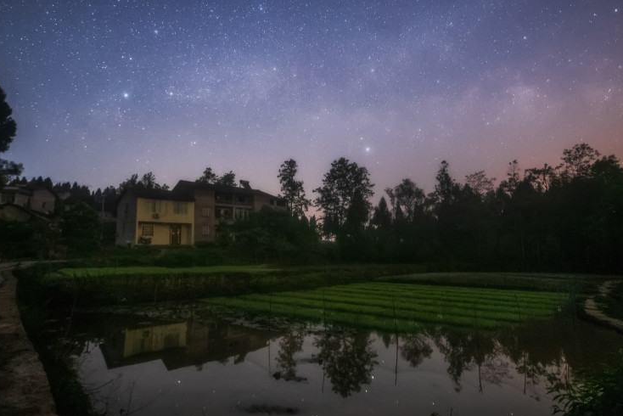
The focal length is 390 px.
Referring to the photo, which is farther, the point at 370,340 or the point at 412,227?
the point at 412,227

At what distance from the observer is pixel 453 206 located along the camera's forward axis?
57.9 metres

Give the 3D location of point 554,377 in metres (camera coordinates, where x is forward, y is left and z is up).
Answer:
(8.11, -4.98, -3.47)

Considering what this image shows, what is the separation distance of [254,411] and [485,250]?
45.9 m

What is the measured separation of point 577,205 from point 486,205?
1623 cm

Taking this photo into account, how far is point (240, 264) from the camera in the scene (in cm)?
3684

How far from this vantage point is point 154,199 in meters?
45.8

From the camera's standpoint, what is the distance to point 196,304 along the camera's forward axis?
1777cm

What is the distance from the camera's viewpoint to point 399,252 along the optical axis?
50937 mm

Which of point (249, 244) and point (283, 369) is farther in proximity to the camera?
point (249, 244)

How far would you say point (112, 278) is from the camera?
17863mm

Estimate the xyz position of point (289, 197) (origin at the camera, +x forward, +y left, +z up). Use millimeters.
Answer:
(71497, 4029, 1919)

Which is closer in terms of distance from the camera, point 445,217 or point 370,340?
point 370,340

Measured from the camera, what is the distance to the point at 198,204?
52979 millimetres

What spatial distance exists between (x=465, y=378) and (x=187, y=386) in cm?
562

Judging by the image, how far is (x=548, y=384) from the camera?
775 cm

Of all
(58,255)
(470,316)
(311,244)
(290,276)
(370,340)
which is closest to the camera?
(370,340)

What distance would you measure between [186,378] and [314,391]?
8.88ft

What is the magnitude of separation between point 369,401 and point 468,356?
4.05 meters

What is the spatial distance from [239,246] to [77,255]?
14.4 m

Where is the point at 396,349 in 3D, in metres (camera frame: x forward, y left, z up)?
(10.50, -2.27, -3.78)

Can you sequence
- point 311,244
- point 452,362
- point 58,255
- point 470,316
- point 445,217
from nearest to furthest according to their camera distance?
point 452,362
point 470,316
point 58,255
point 311,244
point 445,217

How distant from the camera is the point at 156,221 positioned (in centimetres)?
4589
